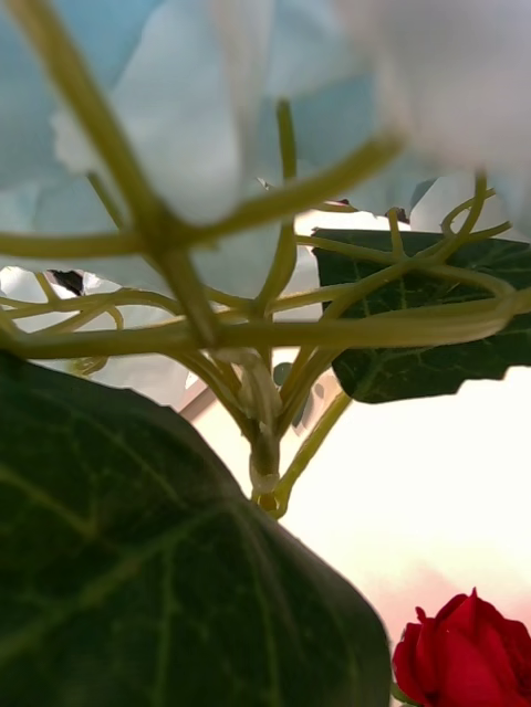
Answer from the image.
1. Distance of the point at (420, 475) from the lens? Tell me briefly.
37.6 cm or so.
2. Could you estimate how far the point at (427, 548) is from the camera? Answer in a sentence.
It's 33.9 cm away.
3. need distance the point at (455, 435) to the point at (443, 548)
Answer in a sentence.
They're about 9.5 cm apart.
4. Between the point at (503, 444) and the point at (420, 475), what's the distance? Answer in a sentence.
It comes to 7.1 cm.
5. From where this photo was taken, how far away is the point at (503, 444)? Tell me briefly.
35.0 cm from the camera.
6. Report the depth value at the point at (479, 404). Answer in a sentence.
It's 38.1 cm away.
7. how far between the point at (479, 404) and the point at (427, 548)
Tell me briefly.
Straight line: 13.1 cm.
